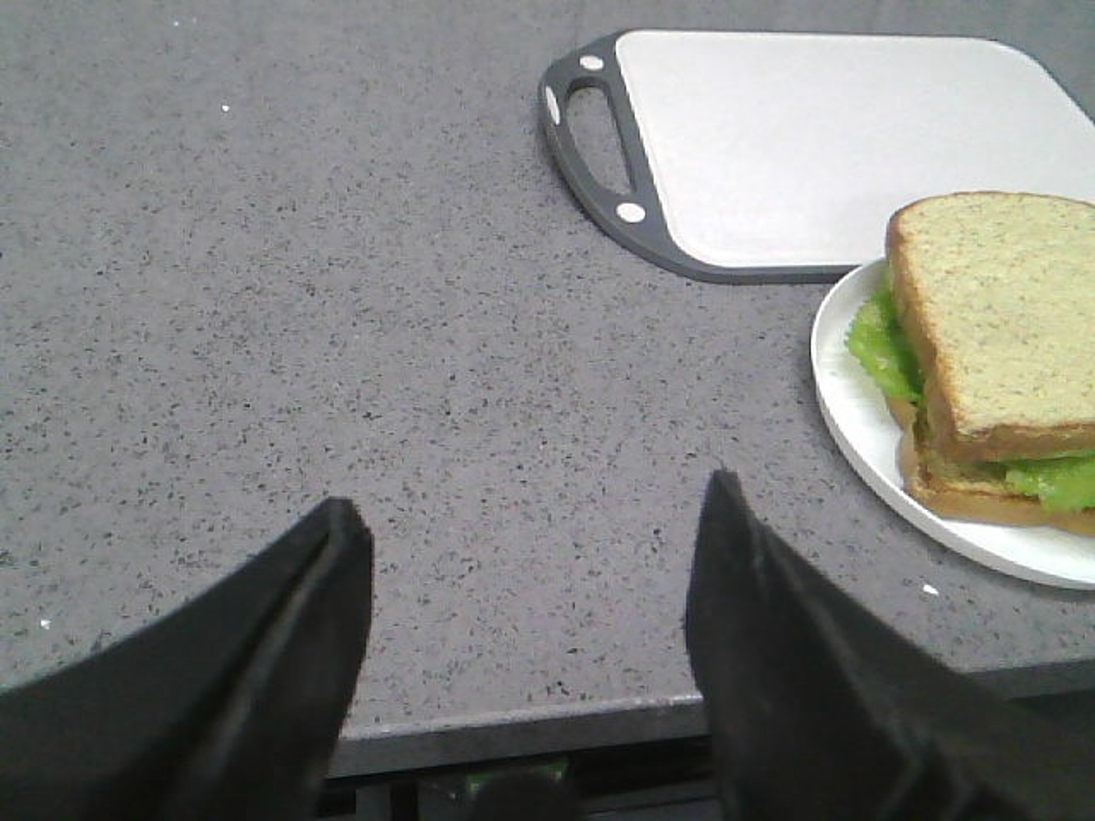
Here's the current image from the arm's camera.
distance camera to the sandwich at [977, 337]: 12.8 inches
